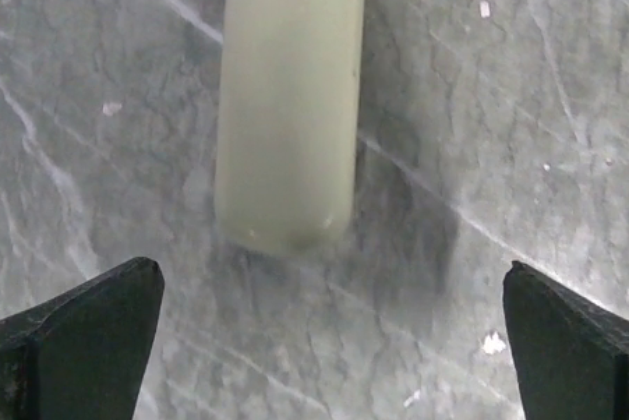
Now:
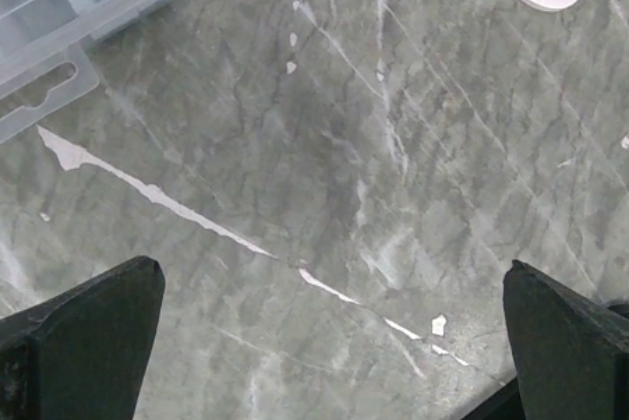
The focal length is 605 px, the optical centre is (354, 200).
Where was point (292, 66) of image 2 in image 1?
hidden
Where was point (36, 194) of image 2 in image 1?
out of view
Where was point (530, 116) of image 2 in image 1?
[344, 357]
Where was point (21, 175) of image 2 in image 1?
out of view
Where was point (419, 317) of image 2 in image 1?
out of view
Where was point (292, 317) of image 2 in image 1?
out of view
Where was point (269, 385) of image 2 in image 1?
out of view
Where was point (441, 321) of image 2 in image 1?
out of view
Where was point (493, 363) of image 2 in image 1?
out of view
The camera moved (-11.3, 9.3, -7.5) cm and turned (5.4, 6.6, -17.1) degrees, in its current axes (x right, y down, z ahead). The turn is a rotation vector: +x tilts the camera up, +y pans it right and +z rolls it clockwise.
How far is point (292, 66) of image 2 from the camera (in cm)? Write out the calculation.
In image 1: hidden, so can't triangulate
Estimated depth ≈ 23.7 cm
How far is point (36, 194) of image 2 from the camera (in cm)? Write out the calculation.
In image 1: out of view, so can't triangulate
Estimated depth ≈ 23.0 cm
